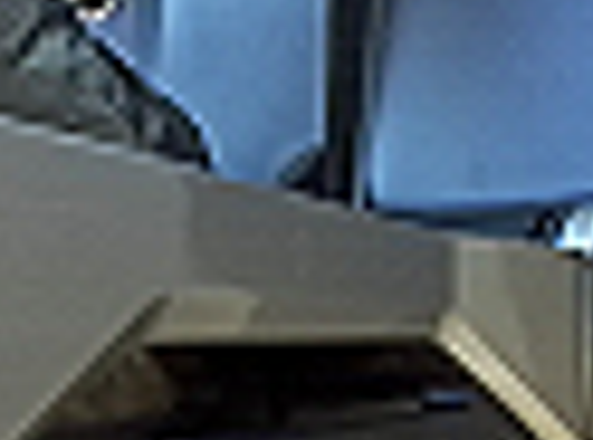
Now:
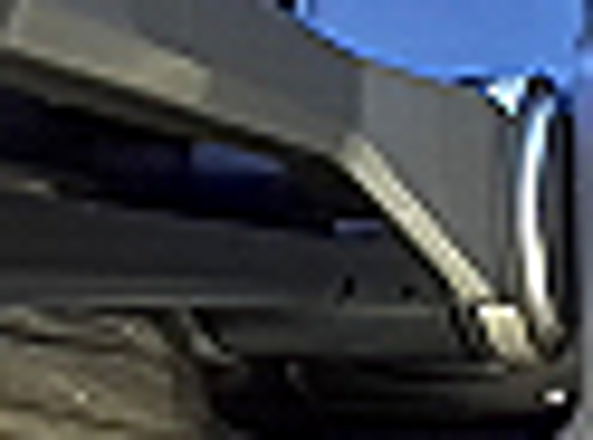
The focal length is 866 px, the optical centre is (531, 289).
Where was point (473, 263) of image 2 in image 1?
[559, 416]
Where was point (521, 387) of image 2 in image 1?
out of view
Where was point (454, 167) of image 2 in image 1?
[543, 320]
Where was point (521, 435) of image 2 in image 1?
out of view
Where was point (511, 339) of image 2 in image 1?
out of view
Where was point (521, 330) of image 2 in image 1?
out of view
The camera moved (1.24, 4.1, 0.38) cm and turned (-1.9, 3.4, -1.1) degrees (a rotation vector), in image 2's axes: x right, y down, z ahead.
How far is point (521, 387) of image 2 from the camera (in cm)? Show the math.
In image 1: out of view, so can't triangulate
Estimated depth ≈ 36.7 cm
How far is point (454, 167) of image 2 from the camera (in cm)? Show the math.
In image 1: (543, 320)
Lens distortion: small
With the camera's turn undone = (543, 320) rotated by (1.9, -3.4, 1.1) degrees = (491, 291)
Shift in y = 291 - 167 = 124 px
Pixels from centre = 291 - 289 = 2 px
Depth = (focal length · move down - pixels from centre · move ahead) / shift = (866 · 4.1 - 2 · 0.38) / 124 = (3550.6 - 0.76) / 124 = 3549.84 / 124 = 28.6 cm
